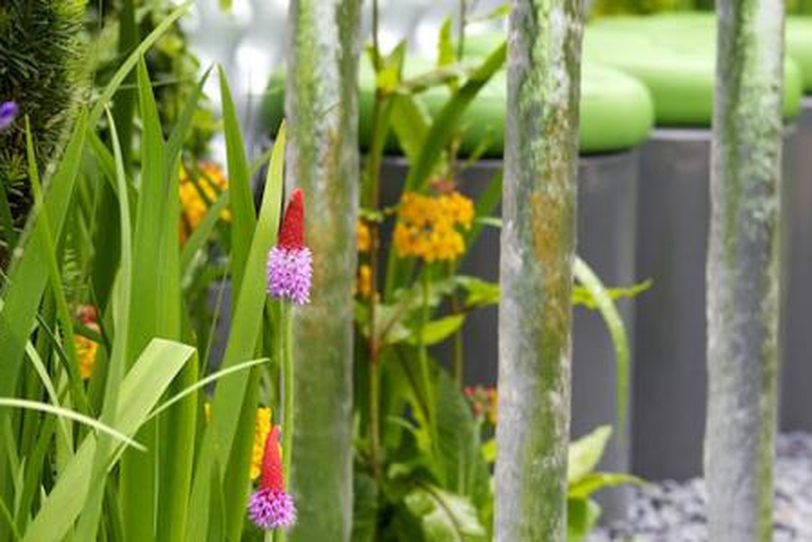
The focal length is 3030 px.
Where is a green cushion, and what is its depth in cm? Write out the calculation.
Location: (484, 113)
Edge pixels: (263, 106), (651, 113)
Span in the image = sqrt((651 - 263)**2 + (113 - 106)**2) = 388 px
Actual span ~ 39.3 cm
Distance = focal length * actual span / span in the image = 3030 * 39.3 / 388 = 306.9 cm
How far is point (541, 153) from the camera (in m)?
2.19
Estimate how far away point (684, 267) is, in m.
3.43
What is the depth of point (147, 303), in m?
2.06
